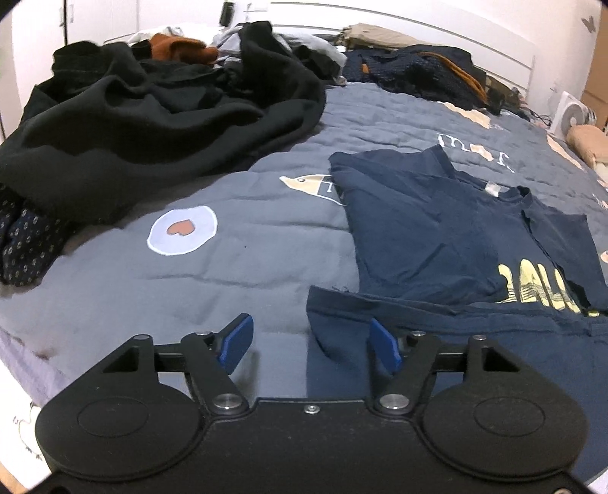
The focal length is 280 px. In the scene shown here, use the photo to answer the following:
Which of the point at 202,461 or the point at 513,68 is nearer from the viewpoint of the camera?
the point at 202,461

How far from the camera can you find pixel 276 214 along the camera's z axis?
10.73 inches

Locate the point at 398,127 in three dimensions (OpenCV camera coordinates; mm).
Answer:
(166, -236, 489)

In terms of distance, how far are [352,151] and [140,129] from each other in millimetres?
278

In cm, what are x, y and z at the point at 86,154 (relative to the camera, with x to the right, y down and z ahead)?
(-21.4, -9.1, 19.5)

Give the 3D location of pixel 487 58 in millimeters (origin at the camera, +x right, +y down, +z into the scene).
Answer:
(1102, -1205, 1212)

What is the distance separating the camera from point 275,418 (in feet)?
0.18

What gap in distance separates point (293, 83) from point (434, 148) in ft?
0.80

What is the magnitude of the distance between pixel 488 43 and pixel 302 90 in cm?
169.6

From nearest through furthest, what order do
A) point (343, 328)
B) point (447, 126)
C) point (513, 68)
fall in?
point (343, 328), point (447, 126), point (513, 68)

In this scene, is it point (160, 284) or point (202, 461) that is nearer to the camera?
point (202, 461)

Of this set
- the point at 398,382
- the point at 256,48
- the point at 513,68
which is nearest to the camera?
the point at 398,382

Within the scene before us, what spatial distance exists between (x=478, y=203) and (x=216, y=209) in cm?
31.9

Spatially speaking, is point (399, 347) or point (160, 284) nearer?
point (399, 347)

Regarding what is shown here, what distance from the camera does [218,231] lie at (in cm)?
25.0

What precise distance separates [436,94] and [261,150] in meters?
0.73

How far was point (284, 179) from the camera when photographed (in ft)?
1.04

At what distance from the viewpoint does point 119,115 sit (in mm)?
200

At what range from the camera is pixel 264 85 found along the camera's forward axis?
17.29 inches

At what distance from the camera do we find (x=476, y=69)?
2.761 ft

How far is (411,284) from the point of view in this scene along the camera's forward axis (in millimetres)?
211

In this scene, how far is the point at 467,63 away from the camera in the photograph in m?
0.81

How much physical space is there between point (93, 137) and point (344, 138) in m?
0.34
